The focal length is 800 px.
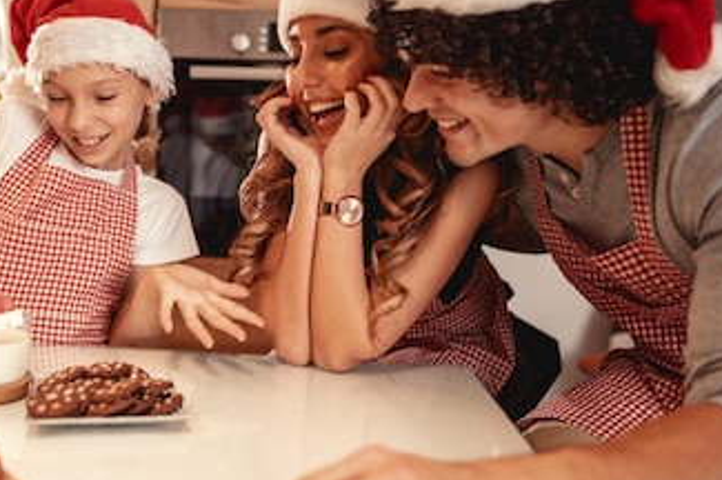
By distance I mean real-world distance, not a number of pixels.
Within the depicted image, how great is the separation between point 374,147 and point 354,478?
817 millimetres

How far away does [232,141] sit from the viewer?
2.71 m

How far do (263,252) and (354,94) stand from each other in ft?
1.22

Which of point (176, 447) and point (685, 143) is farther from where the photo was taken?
point (685, 143)

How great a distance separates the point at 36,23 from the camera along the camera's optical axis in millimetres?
1625

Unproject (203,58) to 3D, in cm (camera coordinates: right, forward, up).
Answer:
(-53, 263, 61)

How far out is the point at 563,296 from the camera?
3376 mm

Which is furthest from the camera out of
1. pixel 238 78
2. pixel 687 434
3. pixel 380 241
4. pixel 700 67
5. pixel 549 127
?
pixel 238 78

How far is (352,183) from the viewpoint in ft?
4.59

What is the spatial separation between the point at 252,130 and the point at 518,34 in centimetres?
176

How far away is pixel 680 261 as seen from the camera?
1128 millimetres

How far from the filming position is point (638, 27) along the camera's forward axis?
105 centimetres

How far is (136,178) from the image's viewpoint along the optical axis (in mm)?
1705

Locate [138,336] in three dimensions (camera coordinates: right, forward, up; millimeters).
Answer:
(-453, 1575, -197)

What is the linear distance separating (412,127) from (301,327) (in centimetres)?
43

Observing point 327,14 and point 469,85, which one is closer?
point 469,85

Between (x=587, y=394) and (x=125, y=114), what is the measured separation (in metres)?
1.01

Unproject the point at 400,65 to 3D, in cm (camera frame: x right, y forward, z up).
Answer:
(7, 148, 32)

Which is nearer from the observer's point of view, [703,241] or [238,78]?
[703,241]

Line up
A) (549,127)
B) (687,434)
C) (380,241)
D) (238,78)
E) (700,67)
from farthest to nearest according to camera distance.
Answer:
(238,78) → (380,241) → (549,127) → (700,67) → (687,434)

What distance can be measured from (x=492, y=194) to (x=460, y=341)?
1.03 ft

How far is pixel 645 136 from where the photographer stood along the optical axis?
1110 mm

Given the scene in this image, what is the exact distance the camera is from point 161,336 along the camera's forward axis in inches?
64.3
